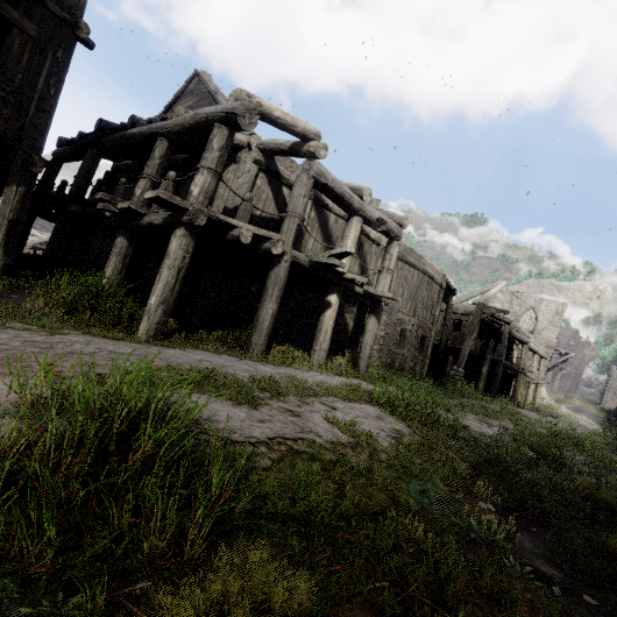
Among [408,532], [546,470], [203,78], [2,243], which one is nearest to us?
[408,532]

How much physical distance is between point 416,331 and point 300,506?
57.0 feet

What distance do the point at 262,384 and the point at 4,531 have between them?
3.67 m

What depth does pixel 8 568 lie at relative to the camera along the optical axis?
5.25 ft

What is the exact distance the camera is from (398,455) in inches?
170

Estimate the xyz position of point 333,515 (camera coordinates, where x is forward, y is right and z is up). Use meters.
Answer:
(2.69, 0.18, -1.48)

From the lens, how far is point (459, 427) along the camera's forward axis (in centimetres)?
658

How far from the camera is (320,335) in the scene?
10.0 meters

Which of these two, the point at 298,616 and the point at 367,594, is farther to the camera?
the point at 367,594

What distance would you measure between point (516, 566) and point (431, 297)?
58.6ft

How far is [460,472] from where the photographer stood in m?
4.53

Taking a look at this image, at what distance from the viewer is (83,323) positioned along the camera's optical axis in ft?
21.0

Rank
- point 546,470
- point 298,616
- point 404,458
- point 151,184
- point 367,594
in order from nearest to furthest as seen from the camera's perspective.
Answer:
point 298,616
point 367,594
point 404,458
point 546,470
point 151,184

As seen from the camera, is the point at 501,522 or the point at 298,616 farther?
the point at 501,522

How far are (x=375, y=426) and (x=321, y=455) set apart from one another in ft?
6.39

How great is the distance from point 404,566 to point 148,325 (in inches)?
216

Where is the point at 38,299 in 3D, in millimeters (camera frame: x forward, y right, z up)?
(6726, -4889, 164)

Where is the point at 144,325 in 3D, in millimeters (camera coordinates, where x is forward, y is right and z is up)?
(6578, -2895, -293)

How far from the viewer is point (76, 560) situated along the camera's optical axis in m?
1.75

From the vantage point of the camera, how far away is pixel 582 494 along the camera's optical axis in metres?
5.86

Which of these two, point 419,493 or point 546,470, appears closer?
point 419,493

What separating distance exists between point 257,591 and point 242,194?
370 inches

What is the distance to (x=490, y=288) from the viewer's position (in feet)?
97.2
